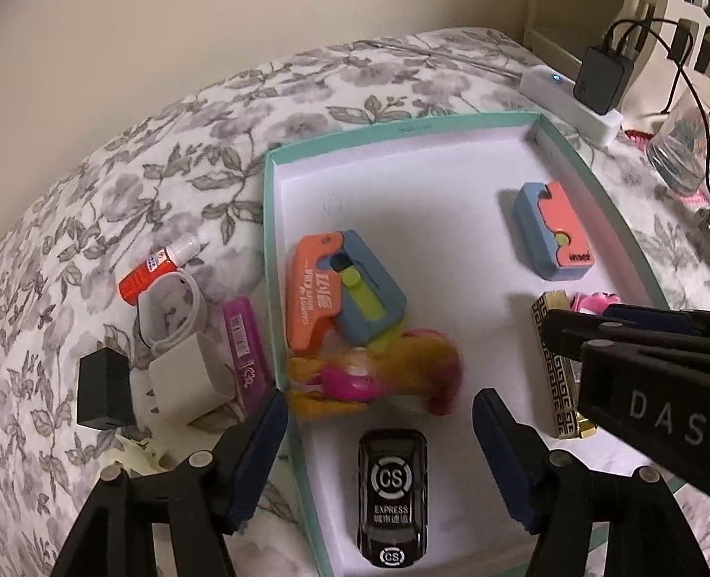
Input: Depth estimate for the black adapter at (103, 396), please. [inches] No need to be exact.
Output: 6
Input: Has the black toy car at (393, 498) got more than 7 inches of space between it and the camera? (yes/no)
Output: no
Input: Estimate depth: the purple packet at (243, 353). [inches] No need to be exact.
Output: 7
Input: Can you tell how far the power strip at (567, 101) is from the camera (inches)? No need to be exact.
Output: 9
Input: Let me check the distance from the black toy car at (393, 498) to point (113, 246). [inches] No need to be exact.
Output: 12
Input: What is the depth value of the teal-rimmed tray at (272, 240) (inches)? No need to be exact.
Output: 8
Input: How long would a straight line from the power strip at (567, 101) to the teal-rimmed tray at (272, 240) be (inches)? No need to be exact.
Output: 12
